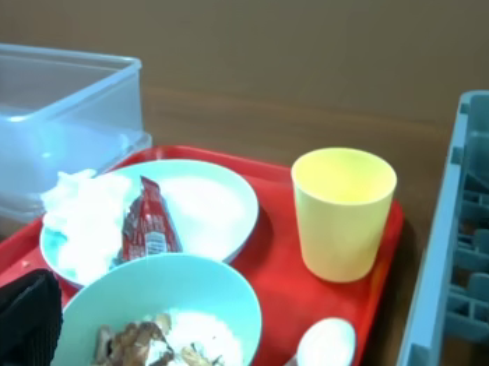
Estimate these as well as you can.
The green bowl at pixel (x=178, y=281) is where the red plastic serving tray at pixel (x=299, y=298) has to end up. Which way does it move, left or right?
left
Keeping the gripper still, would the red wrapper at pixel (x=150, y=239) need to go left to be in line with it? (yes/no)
No.
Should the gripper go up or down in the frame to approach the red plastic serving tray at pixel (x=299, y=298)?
down
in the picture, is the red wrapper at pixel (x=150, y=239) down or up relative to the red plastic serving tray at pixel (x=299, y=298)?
up
